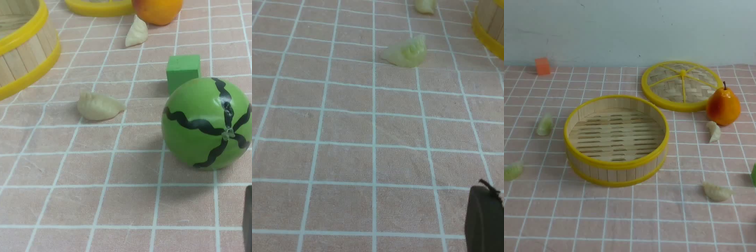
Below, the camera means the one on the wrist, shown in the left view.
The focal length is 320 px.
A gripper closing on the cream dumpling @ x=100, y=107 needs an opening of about 1 in.
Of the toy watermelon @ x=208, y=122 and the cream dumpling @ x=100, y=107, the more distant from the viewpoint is the cream dumpling.
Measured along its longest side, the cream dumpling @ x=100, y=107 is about 2 in.
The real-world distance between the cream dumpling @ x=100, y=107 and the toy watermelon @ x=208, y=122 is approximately 6 in.
